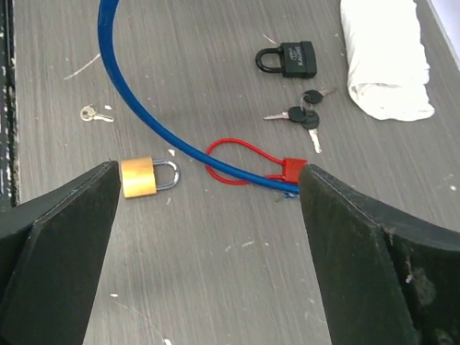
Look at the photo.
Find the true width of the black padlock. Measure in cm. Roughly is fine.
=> 5
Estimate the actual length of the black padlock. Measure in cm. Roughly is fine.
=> 9
